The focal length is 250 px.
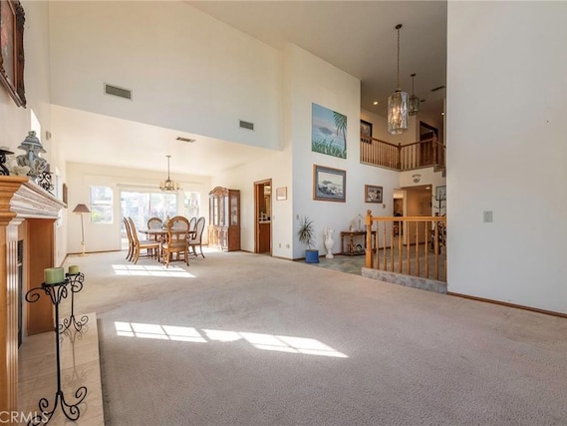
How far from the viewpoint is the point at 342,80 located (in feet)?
23.4

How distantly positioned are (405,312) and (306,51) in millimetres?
6185

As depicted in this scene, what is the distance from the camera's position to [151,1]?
4500mm

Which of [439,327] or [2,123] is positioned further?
[439,327]

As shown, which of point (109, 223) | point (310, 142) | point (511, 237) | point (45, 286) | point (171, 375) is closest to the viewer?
point (45, 286)

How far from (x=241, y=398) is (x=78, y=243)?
798cm

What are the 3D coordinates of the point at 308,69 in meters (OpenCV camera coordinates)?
(0.61, -3.57, 6.31)

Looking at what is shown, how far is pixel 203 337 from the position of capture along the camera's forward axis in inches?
86.5

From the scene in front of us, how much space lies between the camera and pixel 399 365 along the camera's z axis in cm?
180

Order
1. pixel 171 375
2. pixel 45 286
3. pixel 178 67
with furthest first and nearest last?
pixel 178 67 > pixel 171 375 > pixel 45 286

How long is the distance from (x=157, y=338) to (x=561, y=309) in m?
4.06

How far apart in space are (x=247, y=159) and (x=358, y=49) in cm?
387

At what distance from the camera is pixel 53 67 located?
366cm

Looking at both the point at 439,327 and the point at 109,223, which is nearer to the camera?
the point at 439,327

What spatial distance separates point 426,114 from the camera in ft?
33.8

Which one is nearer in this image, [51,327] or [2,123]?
[2,123]

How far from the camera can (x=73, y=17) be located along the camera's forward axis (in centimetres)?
385

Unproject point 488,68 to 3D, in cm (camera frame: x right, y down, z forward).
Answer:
(258, -182, 323)

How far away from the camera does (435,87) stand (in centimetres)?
812

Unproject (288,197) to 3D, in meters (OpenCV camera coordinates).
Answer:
(0.12, -0.39, 6.12)

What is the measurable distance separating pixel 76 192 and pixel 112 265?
3321mm

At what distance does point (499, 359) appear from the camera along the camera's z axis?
6.18ft

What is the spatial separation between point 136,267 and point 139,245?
58 cm
